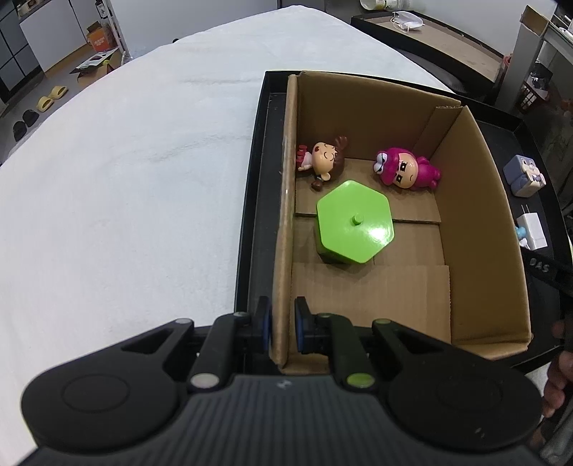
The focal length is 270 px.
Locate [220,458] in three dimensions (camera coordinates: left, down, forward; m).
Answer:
(0.011, 0.040, 0.035)

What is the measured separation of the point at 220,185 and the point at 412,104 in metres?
0.186

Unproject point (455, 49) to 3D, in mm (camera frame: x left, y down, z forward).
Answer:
(-438, -481, 439)

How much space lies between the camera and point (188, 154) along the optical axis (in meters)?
0.262

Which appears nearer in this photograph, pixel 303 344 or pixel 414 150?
pixel 303 344

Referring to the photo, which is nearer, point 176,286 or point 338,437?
point 338,437

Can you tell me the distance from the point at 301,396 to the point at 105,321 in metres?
0.217

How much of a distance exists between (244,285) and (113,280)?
0.421 feet

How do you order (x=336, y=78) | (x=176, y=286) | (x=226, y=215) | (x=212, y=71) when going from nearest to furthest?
(x=336, y=78) < (x=176, y=286) < (x=226, y=215) < (x=212, y=71)

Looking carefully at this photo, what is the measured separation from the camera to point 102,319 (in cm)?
19.2

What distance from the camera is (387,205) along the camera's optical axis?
0.168m

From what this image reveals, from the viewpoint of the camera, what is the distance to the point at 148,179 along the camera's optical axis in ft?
0.825

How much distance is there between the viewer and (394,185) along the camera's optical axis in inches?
8.90

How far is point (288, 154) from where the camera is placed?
0.140 metres

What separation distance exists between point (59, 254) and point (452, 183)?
399 mm

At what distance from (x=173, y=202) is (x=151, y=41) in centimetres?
130.0

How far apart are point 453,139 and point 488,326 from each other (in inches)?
6.02

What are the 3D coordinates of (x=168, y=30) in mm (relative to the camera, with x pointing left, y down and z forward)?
(571, -1041, 934)

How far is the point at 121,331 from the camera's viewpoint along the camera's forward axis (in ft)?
0.621

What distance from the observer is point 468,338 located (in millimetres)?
153

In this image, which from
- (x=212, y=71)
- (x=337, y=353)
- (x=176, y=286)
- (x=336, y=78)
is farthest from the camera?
(x=212, y=71)

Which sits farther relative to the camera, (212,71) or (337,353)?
(212,71)

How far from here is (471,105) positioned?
10.27 inches
